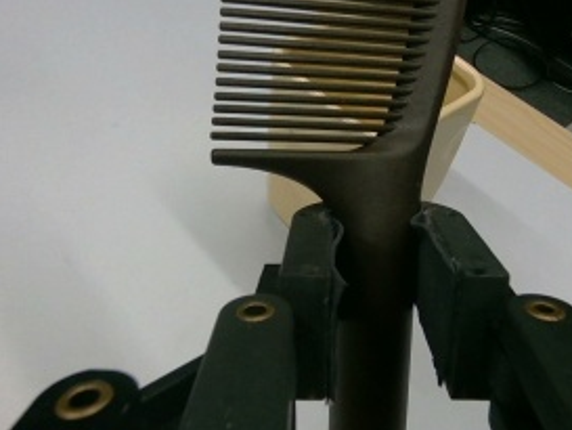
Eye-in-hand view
pixel column 126, row 57 depth estimate (m) ... 0.377
Euclidean distance pixel column 512, row 175 to pixel column 86, row 340 (m) ... 0.294
line length pixel column 279, row 246 to pixel column 112, row 112 (m) ... 0.163
more remote of pixel column 195, row 63 and pixel column 512, row 175 ... pixel column 195, row 63
